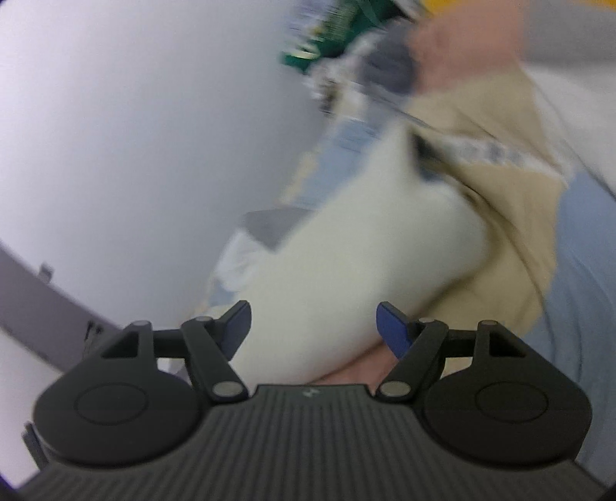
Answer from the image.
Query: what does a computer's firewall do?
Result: filters network traffic to block unwanted connections
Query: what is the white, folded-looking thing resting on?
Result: it's resting on a multicolored patchwork fabric.
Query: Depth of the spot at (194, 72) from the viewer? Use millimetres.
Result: 877 millimetres
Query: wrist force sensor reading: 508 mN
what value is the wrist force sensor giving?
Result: the wrist force sensor reads 508 mN.
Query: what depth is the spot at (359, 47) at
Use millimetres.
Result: 799 millimetres
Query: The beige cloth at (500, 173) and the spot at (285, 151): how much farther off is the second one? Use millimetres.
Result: 894 millimetres
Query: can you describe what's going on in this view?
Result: a black two-fingered gripper is at the bottom of the view, facing a soft-looking white item on a patchwork cover with blue, tan, pink and white patches. a pale, plain surface fills much of the left side, and the background is blurry.
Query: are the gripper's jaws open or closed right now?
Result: the gripper is open, with a clear gap between its two fingers.
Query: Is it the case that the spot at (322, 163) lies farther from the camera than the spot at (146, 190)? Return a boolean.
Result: false
